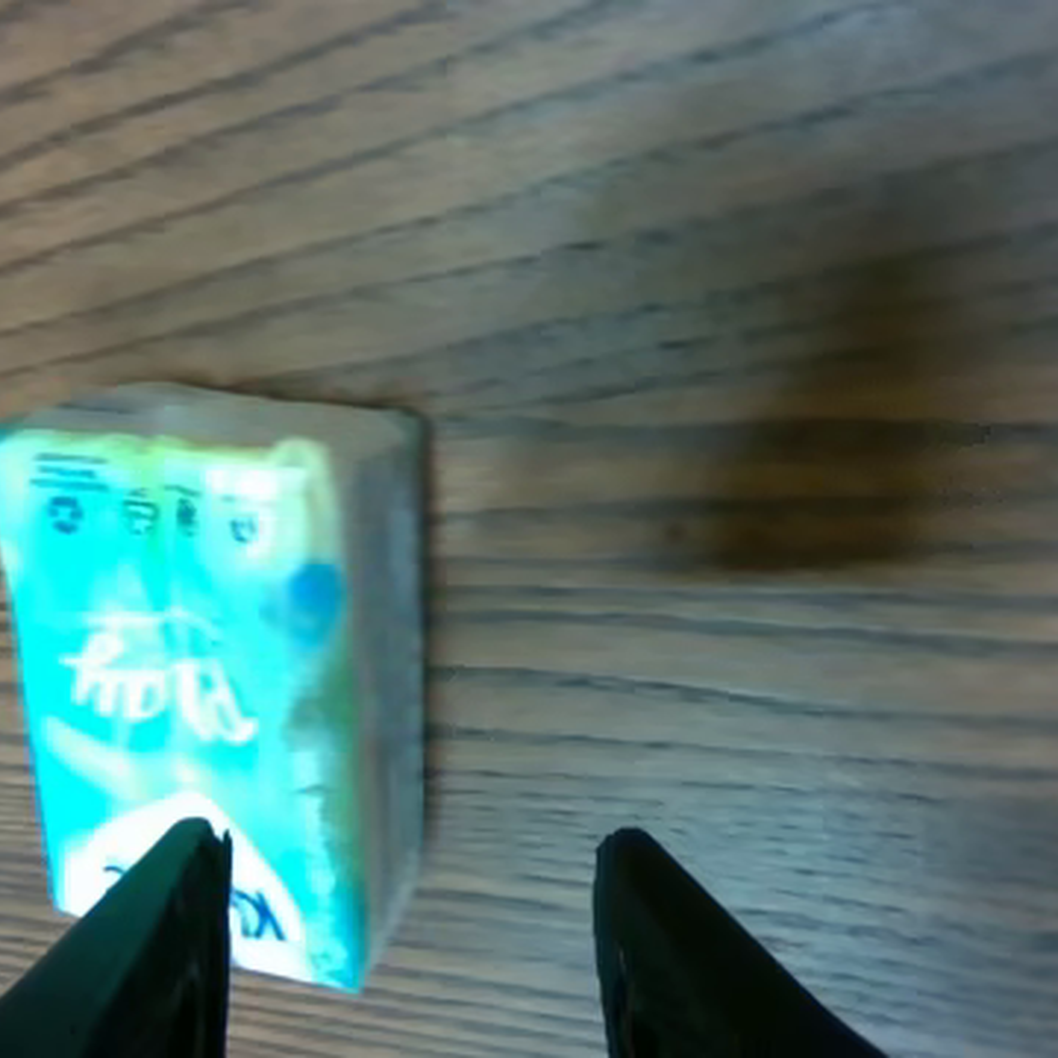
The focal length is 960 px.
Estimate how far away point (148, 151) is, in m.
0.127
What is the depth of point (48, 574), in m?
0.119
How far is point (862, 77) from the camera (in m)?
0.099
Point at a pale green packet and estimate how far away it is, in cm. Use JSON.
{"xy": [207, 512], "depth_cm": 10.9}
